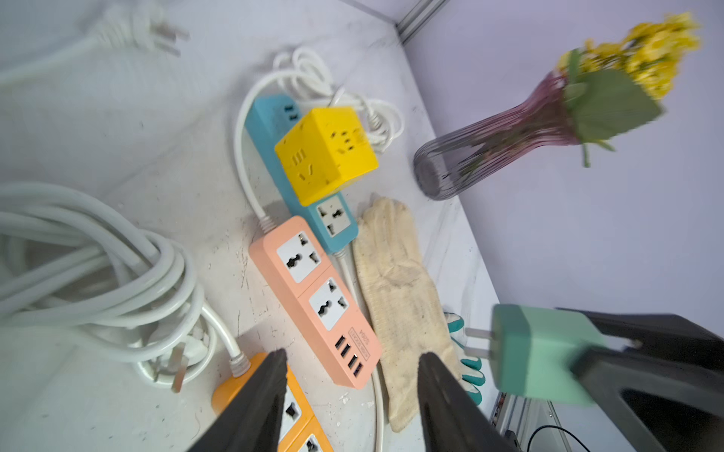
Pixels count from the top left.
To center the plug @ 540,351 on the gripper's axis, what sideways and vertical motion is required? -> right 9.4 cm / down 2.5 cm
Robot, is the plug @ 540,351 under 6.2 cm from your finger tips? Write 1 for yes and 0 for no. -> 0
